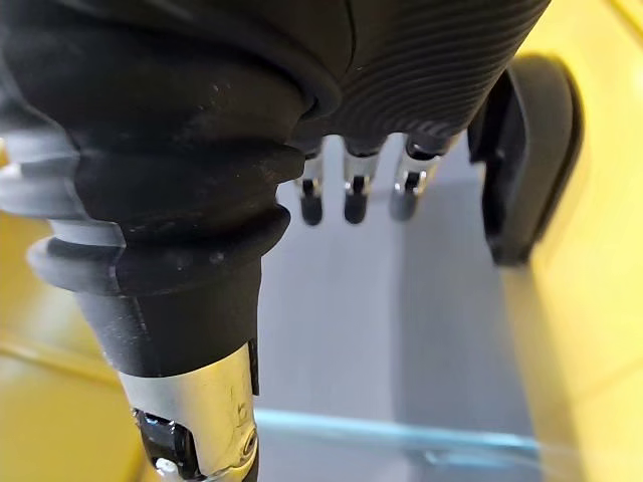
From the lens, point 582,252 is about 198 mm away.
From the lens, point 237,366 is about 83 mm away.
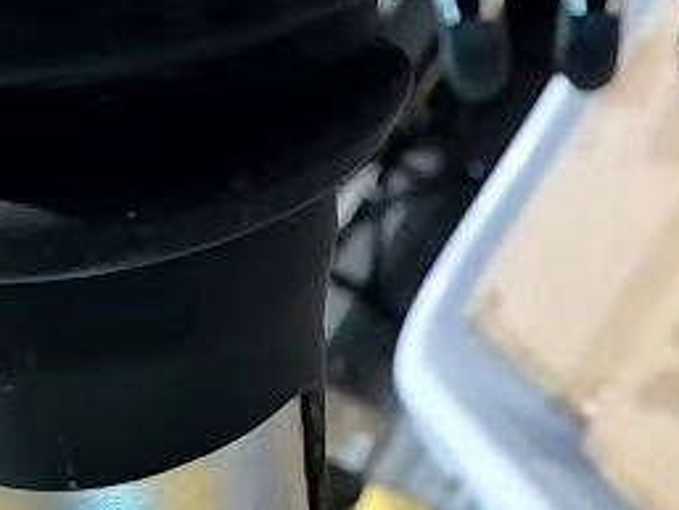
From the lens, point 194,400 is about 74 mm away.
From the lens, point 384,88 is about 70 mm away.
